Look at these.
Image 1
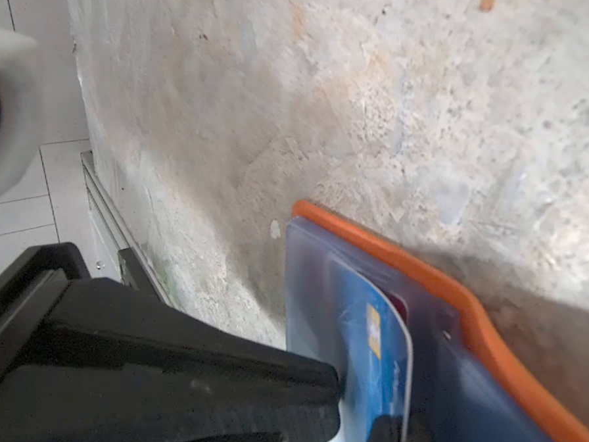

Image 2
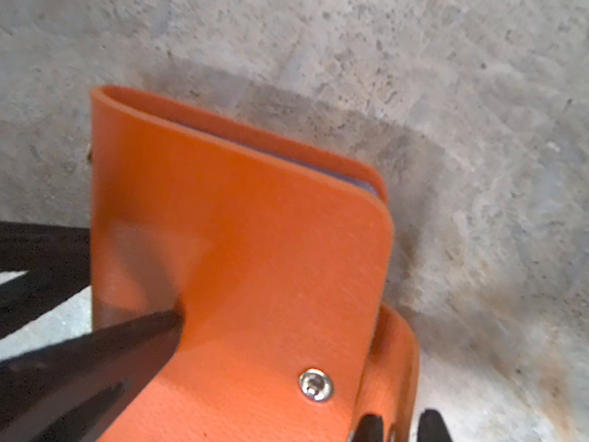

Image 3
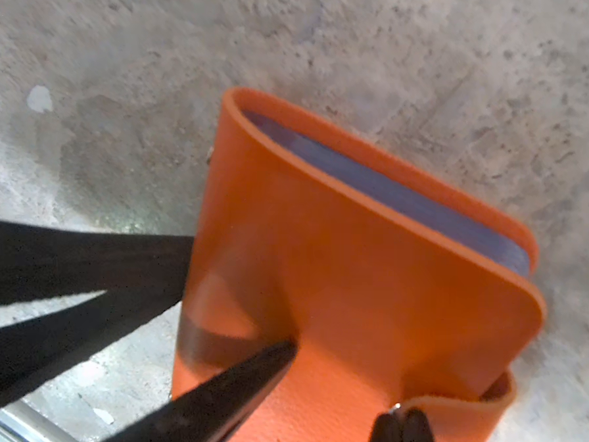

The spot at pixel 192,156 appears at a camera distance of 11.7 centimetres.
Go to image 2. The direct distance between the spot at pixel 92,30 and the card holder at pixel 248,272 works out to 6.8 centimetres.
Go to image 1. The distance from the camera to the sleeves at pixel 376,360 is 11.2 centimetres.
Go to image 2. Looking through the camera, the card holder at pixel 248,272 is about 10.3 centimetres away.
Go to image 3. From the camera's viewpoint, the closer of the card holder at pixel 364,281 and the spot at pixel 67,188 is the card holder at pixel 364,281.
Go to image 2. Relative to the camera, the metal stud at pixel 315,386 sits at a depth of 10.7 centimetres.
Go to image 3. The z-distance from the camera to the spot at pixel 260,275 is 10.2 centimetres.
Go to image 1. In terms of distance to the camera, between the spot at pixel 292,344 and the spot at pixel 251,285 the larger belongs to the spot at pixel 251,285.
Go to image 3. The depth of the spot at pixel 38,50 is 12.7 centimetres.
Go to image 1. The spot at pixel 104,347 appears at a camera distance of 13.3 centimetres.
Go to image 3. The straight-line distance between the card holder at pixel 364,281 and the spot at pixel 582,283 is 4.6 centimetres.
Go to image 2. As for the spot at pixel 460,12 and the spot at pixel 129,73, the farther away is the spot at pixel 129,73.
